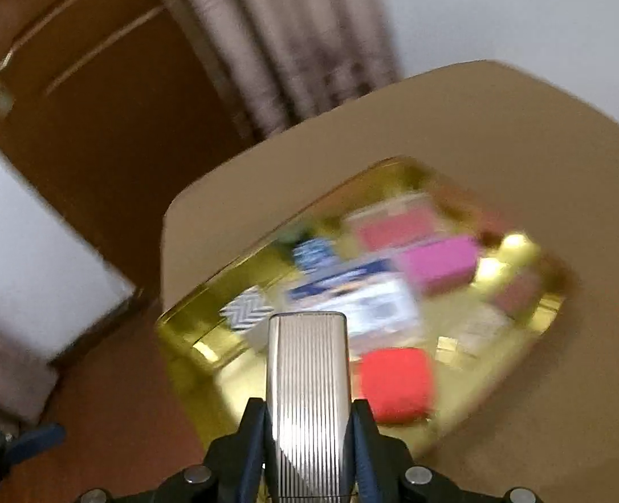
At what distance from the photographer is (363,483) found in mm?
76

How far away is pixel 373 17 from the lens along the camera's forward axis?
74.8 cm

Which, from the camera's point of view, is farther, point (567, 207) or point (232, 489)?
point (567, 207)

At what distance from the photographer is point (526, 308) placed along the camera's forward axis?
0.227 m

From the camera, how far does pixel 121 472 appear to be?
80.6 centimetres

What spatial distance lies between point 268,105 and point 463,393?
0.813 m

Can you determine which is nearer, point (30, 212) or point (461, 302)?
point (461, 302)

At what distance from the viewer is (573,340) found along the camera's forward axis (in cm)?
20.1

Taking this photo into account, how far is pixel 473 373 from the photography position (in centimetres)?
21.3

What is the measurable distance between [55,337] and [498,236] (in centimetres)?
144.1

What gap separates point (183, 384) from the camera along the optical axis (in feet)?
0.807

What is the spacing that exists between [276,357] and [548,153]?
1.308 feet

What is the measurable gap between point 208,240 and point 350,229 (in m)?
0.172

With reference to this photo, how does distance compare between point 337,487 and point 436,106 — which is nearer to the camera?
point 337,487

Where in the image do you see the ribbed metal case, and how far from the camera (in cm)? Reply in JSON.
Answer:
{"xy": [309, 422], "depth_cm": 9.7}

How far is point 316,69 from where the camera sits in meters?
0.824

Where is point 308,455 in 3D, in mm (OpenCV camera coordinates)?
(0, 60, 91)

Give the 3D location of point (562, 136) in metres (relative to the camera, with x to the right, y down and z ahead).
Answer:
(0.317, -0.163, 0.348)
